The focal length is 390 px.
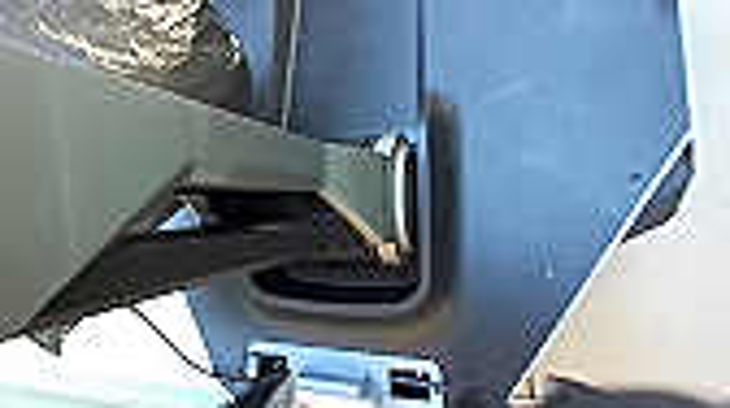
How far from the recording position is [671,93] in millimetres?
335

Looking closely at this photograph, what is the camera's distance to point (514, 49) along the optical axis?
0.377 m

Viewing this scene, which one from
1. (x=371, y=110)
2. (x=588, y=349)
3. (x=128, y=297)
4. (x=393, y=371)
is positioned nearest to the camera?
(x=128, y=297)

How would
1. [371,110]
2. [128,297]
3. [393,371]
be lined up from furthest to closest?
[371,110] → [393,371] → [128,297]

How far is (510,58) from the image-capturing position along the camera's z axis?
1.238 feet

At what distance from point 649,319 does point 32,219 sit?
0.666 meters

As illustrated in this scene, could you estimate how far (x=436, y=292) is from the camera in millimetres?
367

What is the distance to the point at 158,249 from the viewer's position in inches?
5.70

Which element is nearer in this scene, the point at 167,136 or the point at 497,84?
the point at 167,136

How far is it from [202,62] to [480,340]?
33.7cm

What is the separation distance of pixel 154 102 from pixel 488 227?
0.989 feet

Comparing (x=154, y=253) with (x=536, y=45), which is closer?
(x=154, y=253)

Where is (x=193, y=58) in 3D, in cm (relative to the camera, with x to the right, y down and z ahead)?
(-13.4, -11.6, 31.0)

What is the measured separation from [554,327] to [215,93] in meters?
0.350

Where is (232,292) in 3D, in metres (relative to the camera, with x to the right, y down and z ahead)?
(-0.149, 0.101, 0.448)

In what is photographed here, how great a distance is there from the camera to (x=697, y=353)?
0.521 metres

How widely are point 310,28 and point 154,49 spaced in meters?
0.240

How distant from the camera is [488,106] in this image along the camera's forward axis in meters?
0.375

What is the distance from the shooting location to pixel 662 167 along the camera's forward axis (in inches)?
13.03

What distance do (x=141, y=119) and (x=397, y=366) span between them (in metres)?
0.305

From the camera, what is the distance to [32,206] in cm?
9.7

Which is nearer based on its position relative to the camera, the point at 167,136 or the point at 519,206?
the point at 167,136

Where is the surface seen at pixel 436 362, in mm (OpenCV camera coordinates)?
(66, 144, 358)
